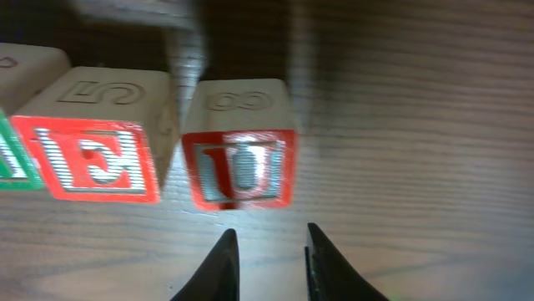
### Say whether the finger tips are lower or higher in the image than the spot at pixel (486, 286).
higher

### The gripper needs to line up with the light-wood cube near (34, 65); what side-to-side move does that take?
left 6.2 cm

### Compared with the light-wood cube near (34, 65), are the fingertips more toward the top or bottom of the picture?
bottom

